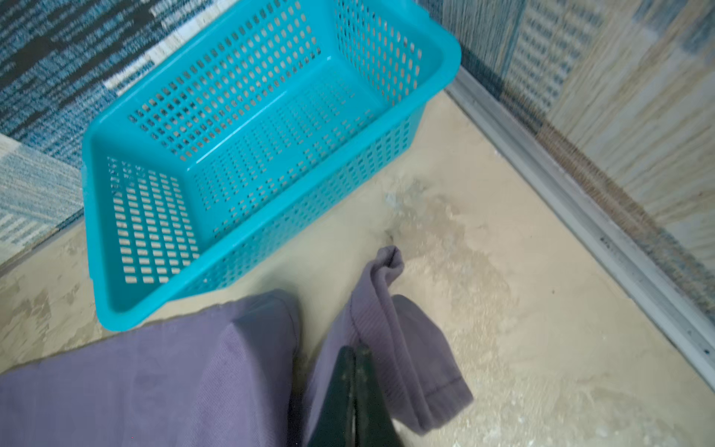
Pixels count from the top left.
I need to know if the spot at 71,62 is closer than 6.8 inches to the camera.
No.
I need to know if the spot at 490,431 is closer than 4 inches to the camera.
No.
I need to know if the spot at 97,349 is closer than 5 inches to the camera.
No.
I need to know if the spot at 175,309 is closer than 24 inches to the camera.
Yes.
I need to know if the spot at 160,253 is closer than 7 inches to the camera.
No.
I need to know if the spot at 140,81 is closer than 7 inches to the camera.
No.
